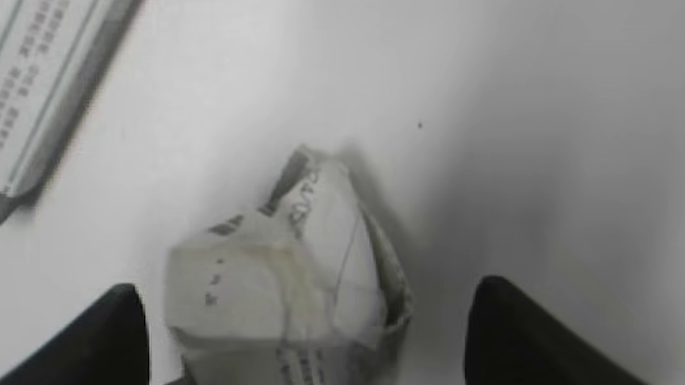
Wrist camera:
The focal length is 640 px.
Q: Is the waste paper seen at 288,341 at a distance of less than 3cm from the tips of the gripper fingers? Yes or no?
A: yes
